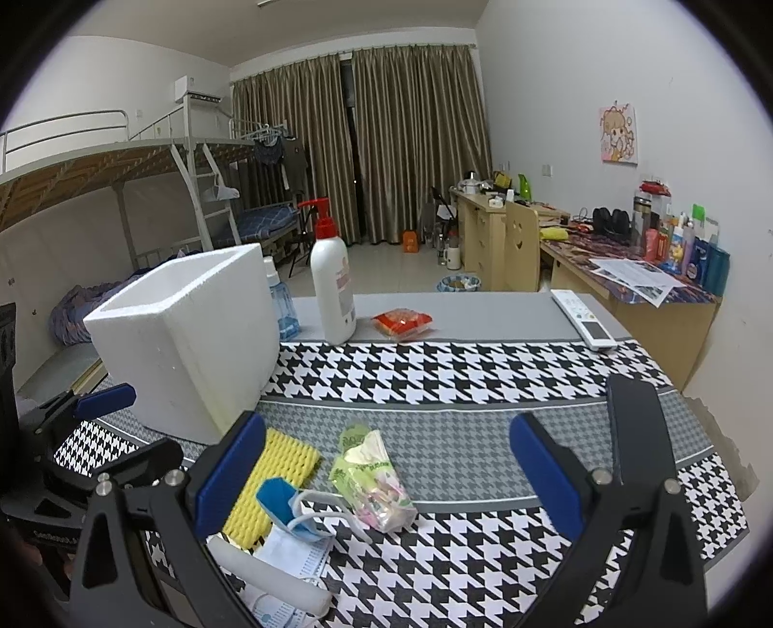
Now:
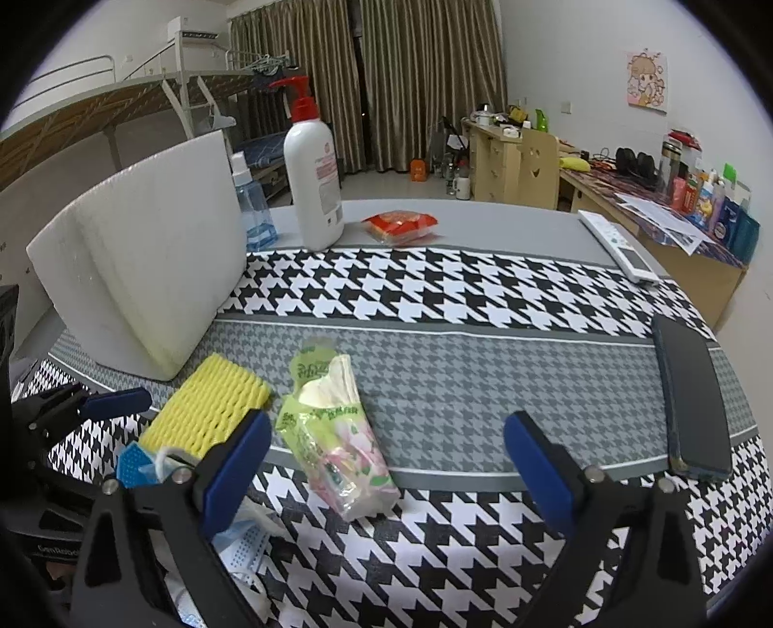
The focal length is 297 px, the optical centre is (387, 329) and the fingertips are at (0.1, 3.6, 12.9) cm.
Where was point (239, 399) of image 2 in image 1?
[298, 461]
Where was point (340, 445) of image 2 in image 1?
[377, 486]
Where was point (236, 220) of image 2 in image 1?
[273, 320]
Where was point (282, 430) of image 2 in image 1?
[333, 481]
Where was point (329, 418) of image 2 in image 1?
[370, 469]
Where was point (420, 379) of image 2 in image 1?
[424, 444]
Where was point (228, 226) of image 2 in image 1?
[267, 325]
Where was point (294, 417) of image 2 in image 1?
[344, 471]
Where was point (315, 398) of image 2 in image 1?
[357, 458]
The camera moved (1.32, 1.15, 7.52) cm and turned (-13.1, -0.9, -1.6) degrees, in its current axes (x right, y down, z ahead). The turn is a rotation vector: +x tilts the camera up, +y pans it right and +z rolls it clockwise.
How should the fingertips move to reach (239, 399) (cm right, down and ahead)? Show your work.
In image 1: (298, 461)
Lens distortion: noticeable, but triangulation still works here
Without the rotation = (298, 461) rotated by (13.1, 0.9, 1.6) degrees = (307, 383)
Shift in x = 307 - 239 = 68 px
Pixels from centre = 307 - 387 = -80 px
Depth = (focal length * move right - pixels from centre * move ahead) / shift = (297 * 1.32 - (-80) * 7.52) / 68 = (392.04 - (-601.6)) / 68 = 993.64 / 68 = 14.6 cm
Right of the camera: about -8.2 cm
Down from the camera: about 3.9 cm
Offset = (right, down, depth) - fingertips = (-8.2, 3.9, 14.6) - (0.1, 3.6, 12.9) = (-8.3, 0.3, 1.7) cm
Between the fingers? no
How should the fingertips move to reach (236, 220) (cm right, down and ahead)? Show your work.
In image 1: (273, 320)
Lens distortion: too large to triangulate
Estimated depth: about 22.1 cm
Right of the camera: about -13.1 cm
Down from the camera: about -9.4 cm
Offset = (right, down, depth) - fingertips = (-13.1, -9.4, 22.1) - (0.1, 3.6, 12.9) = (-13.2, -13.0, 9.2) cm
Between the fingers? no
